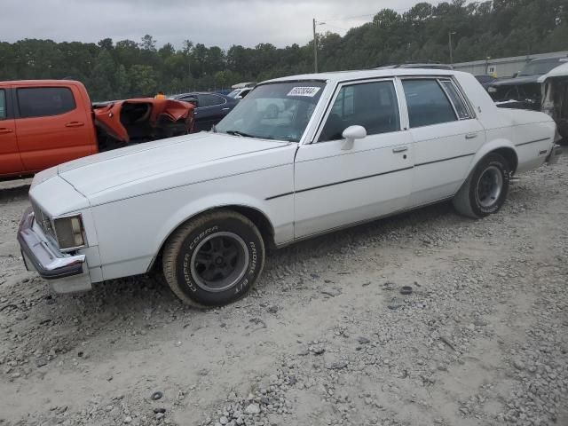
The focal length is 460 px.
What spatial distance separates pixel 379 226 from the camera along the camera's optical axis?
4852 mm

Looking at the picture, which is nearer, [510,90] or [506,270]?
[506,270]

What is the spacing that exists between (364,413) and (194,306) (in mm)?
1486

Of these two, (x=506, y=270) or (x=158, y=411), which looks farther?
(x=506, y=270)

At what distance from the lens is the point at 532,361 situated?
264 cm

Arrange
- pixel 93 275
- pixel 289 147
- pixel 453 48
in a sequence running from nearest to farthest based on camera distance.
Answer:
1. pixel 93 275
2. pixel 289 147
3. pixel 453 48

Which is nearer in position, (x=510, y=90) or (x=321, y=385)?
(x=321, y=385)

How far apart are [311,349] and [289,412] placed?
0.55 metres

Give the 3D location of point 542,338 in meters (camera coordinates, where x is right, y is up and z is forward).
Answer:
(1.61, -0.78, 2.85)

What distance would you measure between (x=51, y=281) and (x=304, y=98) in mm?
2357

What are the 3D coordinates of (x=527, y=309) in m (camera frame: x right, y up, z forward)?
(1.69, -0.67, 3.18)

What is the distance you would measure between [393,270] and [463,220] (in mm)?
1549

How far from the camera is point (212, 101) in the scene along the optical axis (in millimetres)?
12078

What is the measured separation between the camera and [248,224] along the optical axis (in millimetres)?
3334

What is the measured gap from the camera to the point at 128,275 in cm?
302

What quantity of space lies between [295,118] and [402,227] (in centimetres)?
181

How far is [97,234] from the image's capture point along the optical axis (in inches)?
112

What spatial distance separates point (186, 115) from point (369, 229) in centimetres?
460

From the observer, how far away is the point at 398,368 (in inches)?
103

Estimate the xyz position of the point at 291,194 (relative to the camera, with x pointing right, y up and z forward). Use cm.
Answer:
(6, 14, 347)

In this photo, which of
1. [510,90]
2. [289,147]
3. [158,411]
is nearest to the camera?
[158,411]

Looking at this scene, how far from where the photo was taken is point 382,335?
9.67ft

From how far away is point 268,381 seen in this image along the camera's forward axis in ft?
8.42
